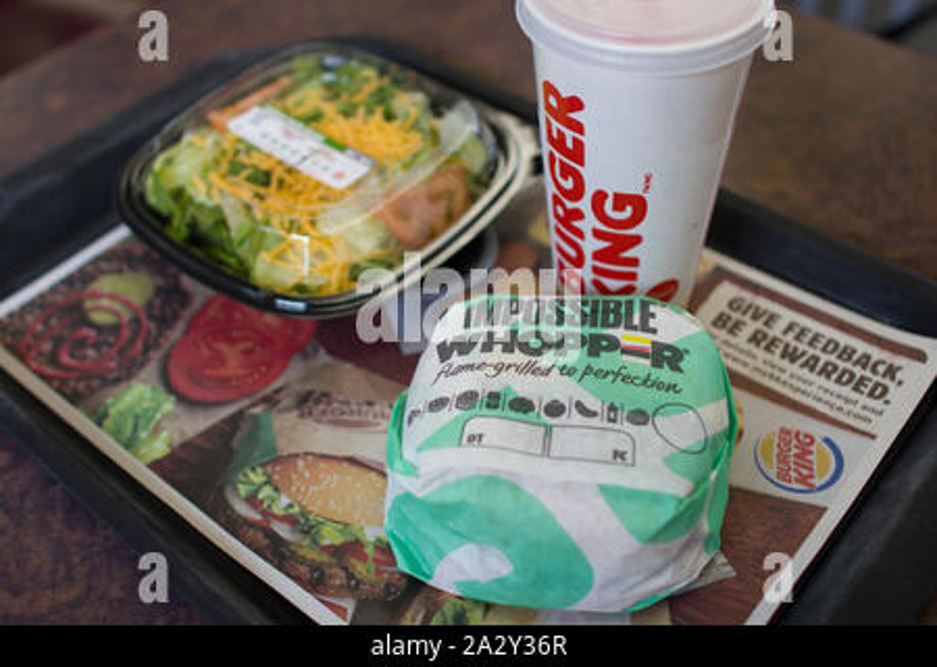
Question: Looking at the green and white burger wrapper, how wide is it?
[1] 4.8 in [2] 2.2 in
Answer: 1

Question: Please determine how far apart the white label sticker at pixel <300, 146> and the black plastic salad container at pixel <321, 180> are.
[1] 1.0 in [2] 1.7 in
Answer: 1

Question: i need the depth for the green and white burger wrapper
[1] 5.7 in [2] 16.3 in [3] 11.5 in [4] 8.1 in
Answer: 2

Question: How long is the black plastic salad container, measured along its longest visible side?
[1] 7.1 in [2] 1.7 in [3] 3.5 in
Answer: 1

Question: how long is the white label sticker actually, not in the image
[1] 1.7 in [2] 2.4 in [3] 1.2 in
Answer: 2

